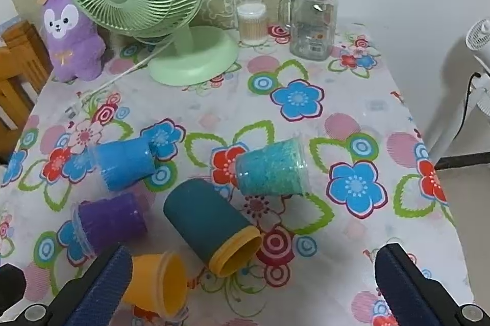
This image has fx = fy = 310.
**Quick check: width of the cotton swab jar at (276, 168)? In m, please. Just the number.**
0.058

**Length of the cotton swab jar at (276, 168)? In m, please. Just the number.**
0.084

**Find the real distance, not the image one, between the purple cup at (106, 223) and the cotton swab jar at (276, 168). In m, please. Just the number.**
0.202

